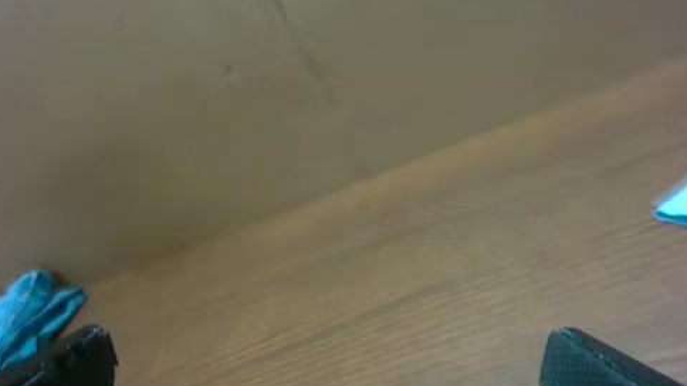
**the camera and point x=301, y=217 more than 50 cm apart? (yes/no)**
Yes

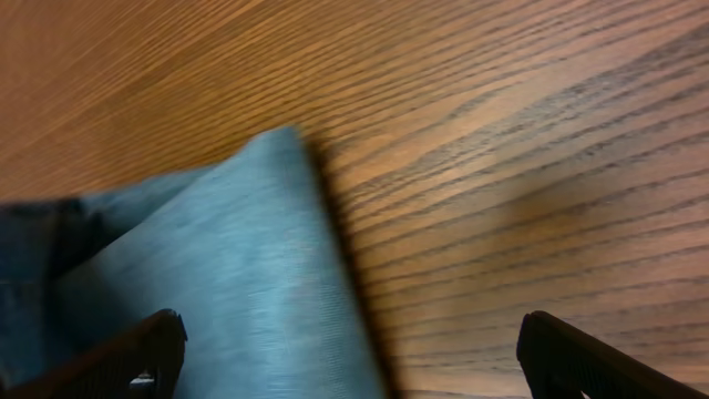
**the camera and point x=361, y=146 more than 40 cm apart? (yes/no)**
No

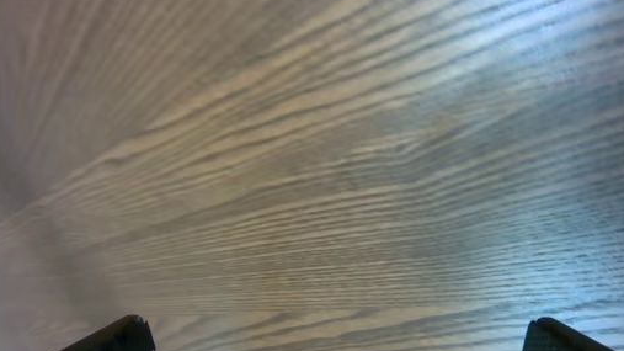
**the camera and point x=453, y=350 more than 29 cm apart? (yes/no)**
No

